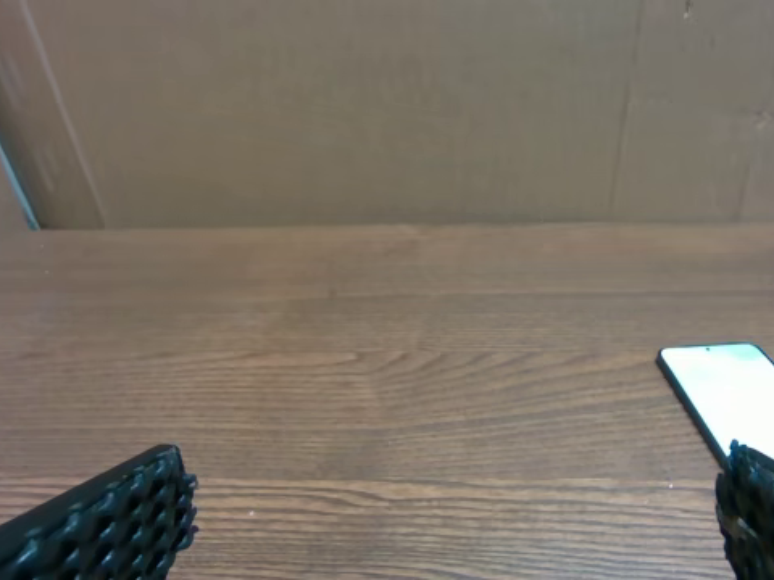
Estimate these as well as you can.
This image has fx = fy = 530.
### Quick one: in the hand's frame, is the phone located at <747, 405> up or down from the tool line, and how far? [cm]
down 14.0 centimeters

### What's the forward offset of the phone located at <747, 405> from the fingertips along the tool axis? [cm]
19.6 centimeters

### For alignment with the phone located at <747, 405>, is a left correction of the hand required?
no

